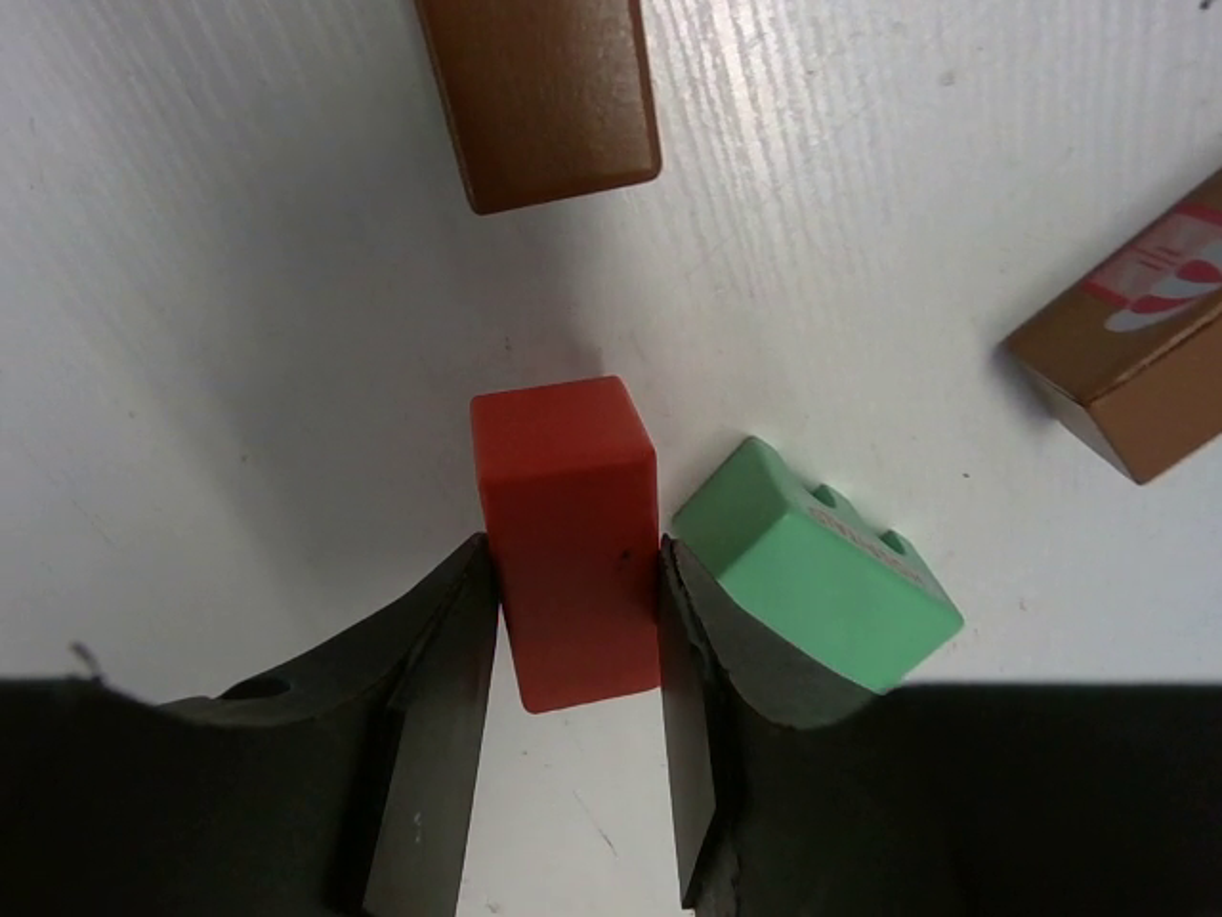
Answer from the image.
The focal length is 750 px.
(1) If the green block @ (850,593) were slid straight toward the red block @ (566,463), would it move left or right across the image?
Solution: Left
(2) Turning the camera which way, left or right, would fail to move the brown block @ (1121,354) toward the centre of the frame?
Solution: Left
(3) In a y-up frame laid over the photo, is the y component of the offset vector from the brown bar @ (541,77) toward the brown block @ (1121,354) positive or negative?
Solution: Negative
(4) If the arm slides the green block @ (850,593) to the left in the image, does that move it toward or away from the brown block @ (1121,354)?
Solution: Away from
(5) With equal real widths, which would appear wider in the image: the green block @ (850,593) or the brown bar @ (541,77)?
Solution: The brown bar
